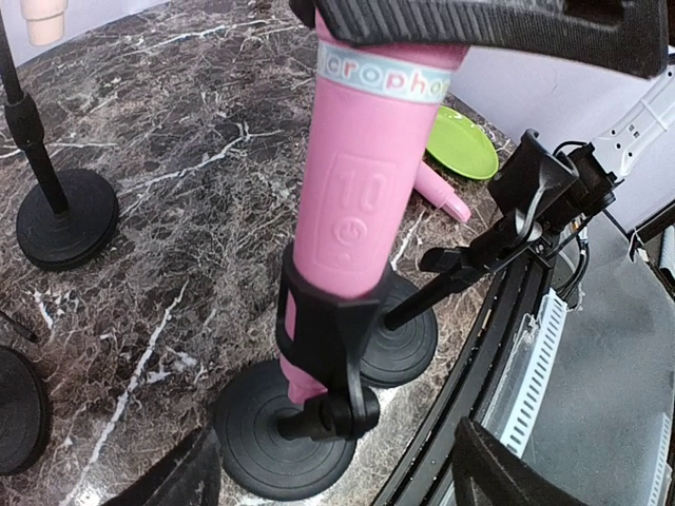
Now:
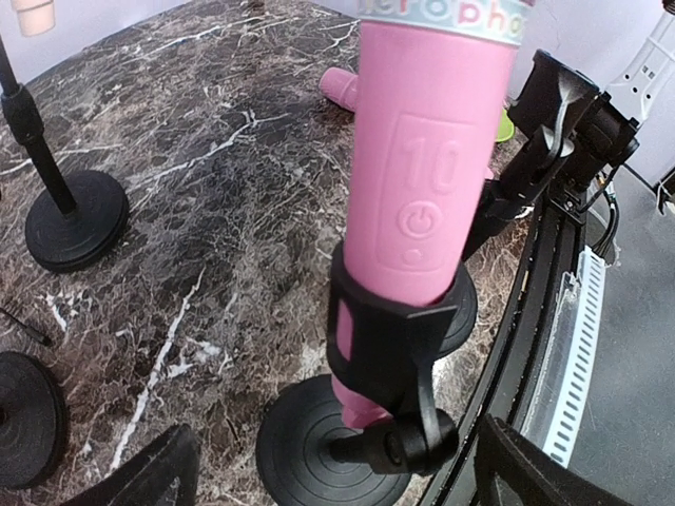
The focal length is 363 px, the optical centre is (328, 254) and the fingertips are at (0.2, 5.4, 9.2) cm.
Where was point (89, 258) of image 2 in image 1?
[77, 260]
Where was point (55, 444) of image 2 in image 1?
[39, 436]
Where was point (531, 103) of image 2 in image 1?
[511, 183]
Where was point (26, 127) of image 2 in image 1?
[27, 134]
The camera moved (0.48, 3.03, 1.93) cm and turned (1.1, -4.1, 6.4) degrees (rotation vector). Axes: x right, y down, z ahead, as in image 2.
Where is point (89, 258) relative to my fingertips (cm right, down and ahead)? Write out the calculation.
Same point in image 1: (77, 260)
Lens distortion: too large to triangulate
Depth by eye ~ 25.9 cm
Right of the camera ~ -20.1 cm
Down from the camera ~ 0.4 cm
Offset = (right, down, depth) - fingertips = (-20.1, 0.4, 25.9) - (0.2, 5.4, 9.2) = (-20.3, -5.0, 16.7) cm
Between the fingers? no
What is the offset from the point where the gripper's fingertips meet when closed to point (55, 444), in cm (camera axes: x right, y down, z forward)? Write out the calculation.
Same point in image 1: (39, 436)
Lens distortion: too large to triangulate
Depth by eye ~ 17.9 cm
Right of the camera ~ -19.2 cm
Down from the camera ~ 13.3 cm
Offset = (right, down, depth) - fingertips = (-19.2, 13.3, 17.9) - (0.2, 5.4, 9.2) = (-19.4, 7.9, 8.7) cm
Between the fingers? no
